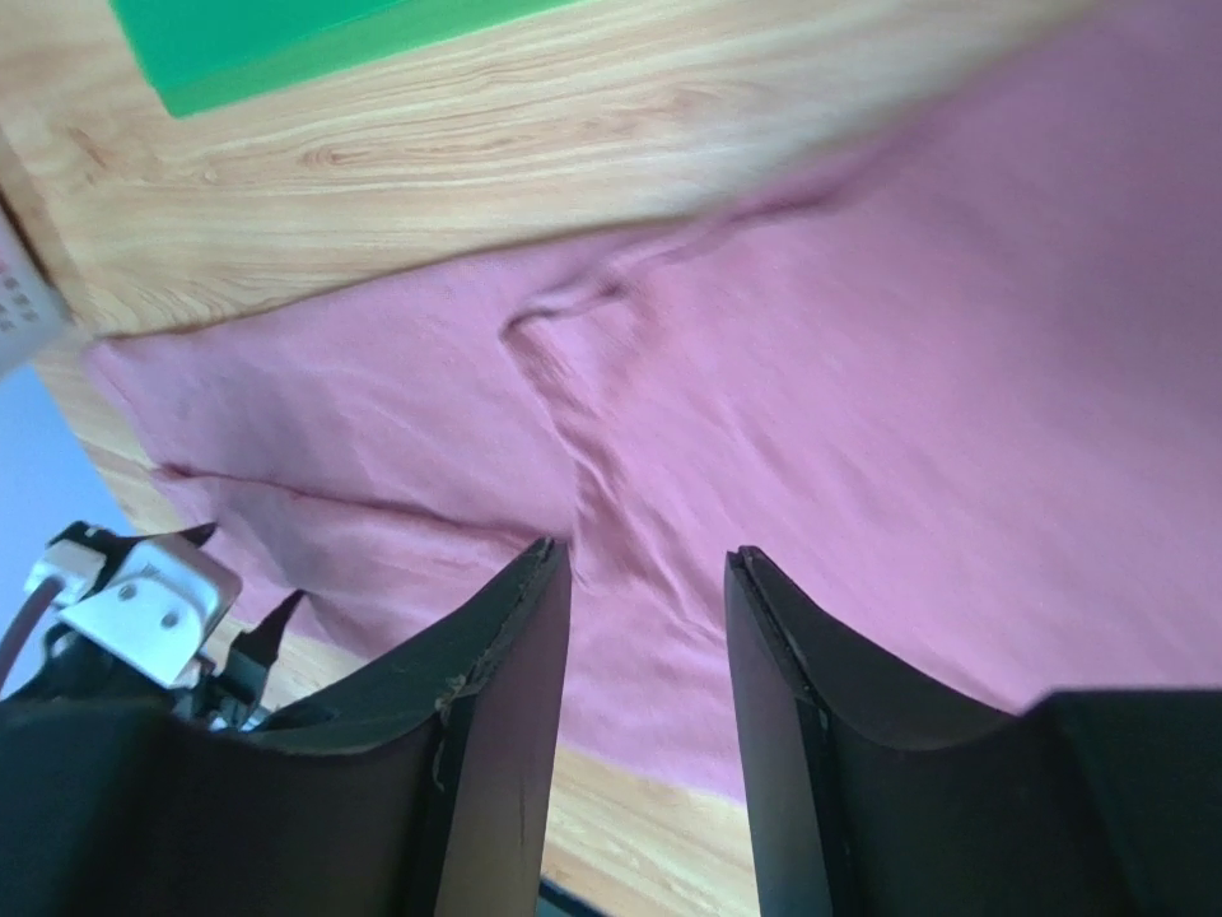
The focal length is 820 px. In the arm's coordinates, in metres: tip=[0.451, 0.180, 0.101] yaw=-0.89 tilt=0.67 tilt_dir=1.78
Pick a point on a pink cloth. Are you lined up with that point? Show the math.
Pink cloth: pixel (992, 373)
Spot straight below the gripper: (835, 371)
Error right in the image ~ 0.036 m
Error up in the image ~ 0.009 m
Image right, in the arm's axes = (cos(yaw), sin(yaw)) = (cos(-0.89), sin(-0.89)) = (0.629, -0.777)
Image up, in the arm's axes = (-sin(yaw), cos(yaw)) = (0.777, 0.629)
Move = error right * image right + error up * image up = 0.036 * (0.629, -0.777) + 0.009 * (0.777, 0.629) = (0.030, -0.022) m
Target = tip + move = (0.451, 0.180) + (0.030, -0.022) = (0.481, 0.158) m
Length of the move = sqrt(0.030**2 + (-0.022)**2) = 0.037 m
Lined up (within 0.02 m)? 0.037 >= 0.02, so no
